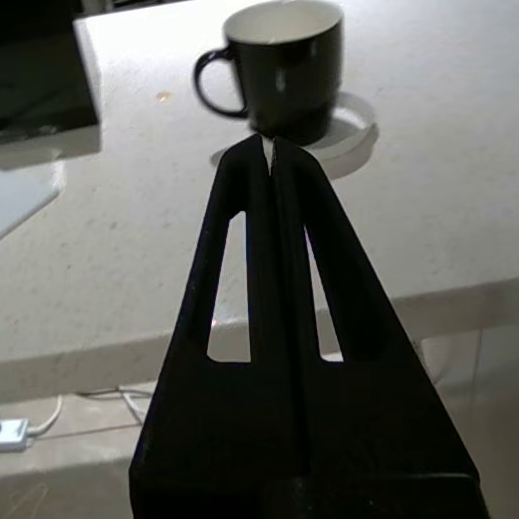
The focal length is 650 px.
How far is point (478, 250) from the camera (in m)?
0.406
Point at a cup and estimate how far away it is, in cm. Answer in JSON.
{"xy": [288, 99], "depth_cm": 50.1}
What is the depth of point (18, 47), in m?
0.564
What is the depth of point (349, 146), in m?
0.518
